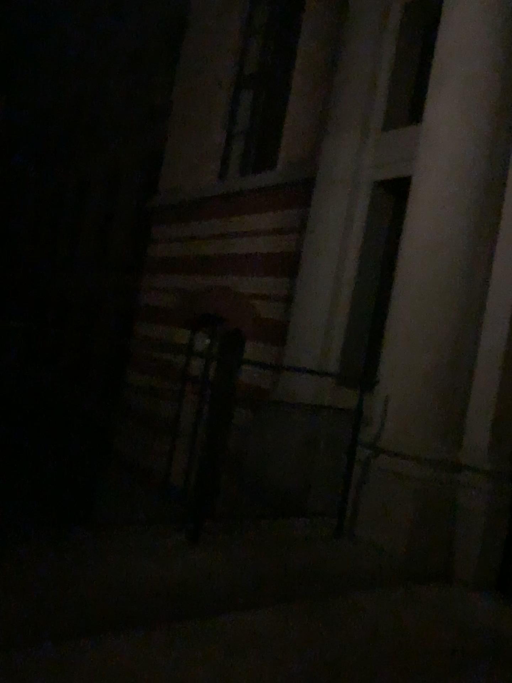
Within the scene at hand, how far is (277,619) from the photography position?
2643 millimetres

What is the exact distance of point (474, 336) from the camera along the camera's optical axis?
3.86 meters

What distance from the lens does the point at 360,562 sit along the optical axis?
10.8 ft

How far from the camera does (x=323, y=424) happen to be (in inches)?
141

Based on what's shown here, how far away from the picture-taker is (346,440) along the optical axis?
3727mm

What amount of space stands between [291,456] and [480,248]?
1.84 meters

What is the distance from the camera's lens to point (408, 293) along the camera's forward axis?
3896 mm

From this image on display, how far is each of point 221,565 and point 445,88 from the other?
3.33m

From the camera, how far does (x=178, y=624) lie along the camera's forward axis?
8.01 ft

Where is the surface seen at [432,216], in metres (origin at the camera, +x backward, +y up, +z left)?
(-3.82, 0.78, -1.18)

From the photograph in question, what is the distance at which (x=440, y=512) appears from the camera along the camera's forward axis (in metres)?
3.61

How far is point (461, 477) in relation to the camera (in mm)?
3617

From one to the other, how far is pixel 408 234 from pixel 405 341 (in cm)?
73

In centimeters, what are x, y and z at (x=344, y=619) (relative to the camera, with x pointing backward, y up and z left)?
(-276, -137, -43)

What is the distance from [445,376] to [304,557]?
1.47 meters

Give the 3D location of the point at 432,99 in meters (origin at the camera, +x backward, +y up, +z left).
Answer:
(-3.94, 1.61, -1.21)
